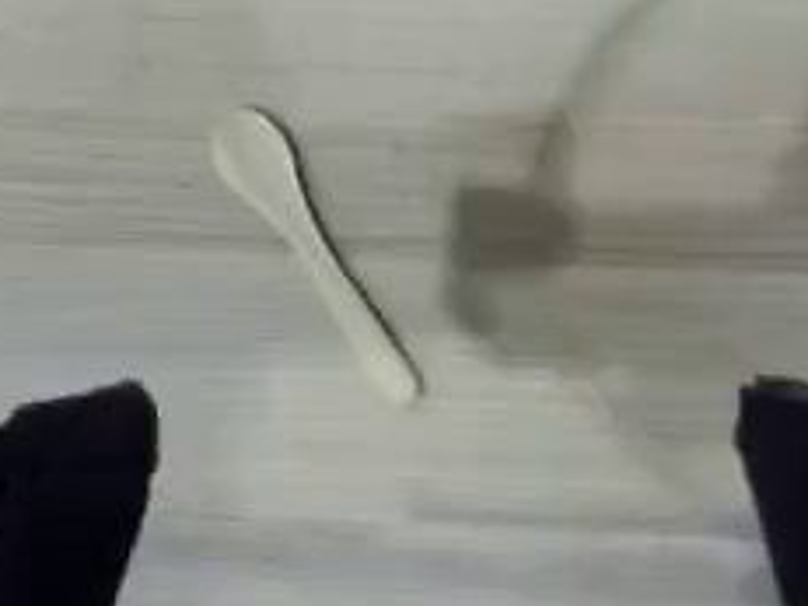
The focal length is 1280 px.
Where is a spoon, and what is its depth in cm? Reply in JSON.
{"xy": [257, 155], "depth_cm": 41.6}
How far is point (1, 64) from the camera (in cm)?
42.9
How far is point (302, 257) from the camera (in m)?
0.421
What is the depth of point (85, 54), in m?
0.423
